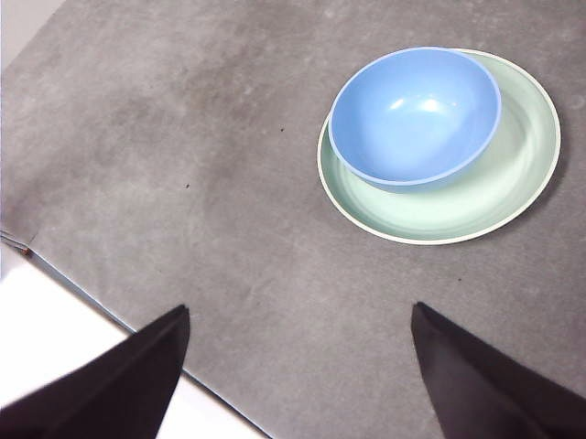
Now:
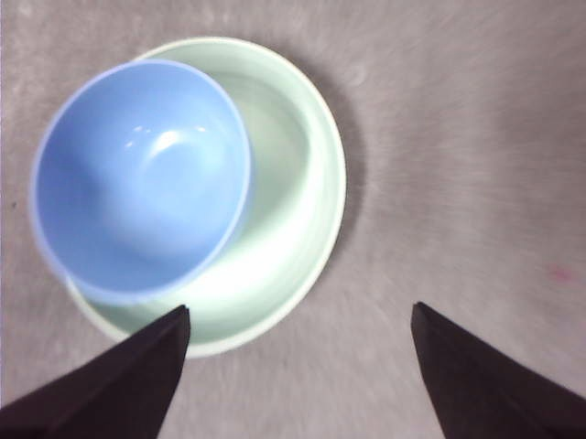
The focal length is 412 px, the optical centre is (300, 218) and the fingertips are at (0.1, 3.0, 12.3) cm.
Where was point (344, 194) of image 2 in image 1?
[549, 178]
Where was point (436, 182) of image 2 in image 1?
out of view
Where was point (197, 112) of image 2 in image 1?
[460, 90]
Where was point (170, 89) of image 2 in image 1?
[447, 71]
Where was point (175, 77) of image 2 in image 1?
[454, 63]
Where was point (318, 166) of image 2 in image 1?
[529, 155]
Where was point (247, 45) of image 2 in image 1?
[502, 60]
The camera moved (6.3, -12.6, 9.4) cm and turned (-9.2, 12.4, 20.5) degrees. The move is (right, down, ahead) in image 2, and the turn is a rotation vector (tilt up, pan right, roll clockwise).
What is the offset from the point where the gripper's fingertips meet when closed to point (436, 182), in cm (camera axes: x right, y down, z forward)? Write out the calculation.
Match in image 1: out of view, so can't triangulate
Depth ≈ 25.0 cm
Right of the camera = (x - centre x) × depth / focal length = (436 - 300) × 25.0 / 412 = 8.3 cm
Down from the camera = (y - centre y) × depth / focal length = (182 - 218) × 25.0 / 412 = -2.2 cm
From the fingertips = (right, down, depth) - fingertips = (8.3, -2.2, 25.0) - (0.1, 3.0, 12.3) = (8.2, -5.2, 12.7) cm
Between the fingers? no
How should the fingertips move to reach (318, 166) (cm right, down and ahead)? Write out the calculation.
Match in image 1: (529, 155)
Lens distortion: small
Without the rotation = (529, 155) rotated by (9.2, -12.4, -20.5) degrees = (388, 35)
Disparity in y = 35 - 166 = -131 px
Pixels from centre = 35 - 218 = -183 px
Depth = (focal length × move down - pixels from centre × move ahead) / disparity = (412 × (-12.6) - (-183) × 9.4) / (-131) = (-5191.2 - (-1720.2)) / (-131) = -3471 / (-131) = 26.5 cm
Right of the camera = (x - centre x) × depth / focal length = (318 - 300) × 26.5 / 412 = 1.2 cm
Down from the camera = (y - centre y) × depth / focal length = (166 - 218) × 26.5 / 412 = -3.3 cm
From the fingertips = (right, down, depth) - fingertips = (1.2, -3.3, 26.5) - (0.1, 3.0, 12.3) = (1.1, -6.3, 14.2) cm
Between the fingers? no
